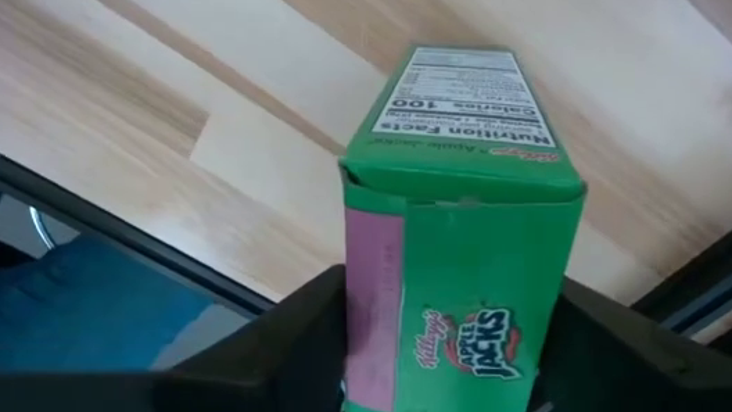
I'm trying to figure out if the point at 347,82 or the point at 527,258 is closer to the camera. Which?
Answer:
The point at 527,258.
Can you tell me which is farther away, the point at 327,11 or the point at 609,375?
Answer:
The point at 327,11.
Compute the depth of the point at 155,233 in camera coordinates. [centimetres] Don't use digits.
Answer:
Twenty-five centimetres.
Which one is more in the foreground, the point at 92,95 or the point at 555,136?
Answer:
The point at 555,136.
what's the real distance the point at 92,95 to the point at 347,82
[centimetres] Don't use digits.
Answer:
Twelve centimetres.
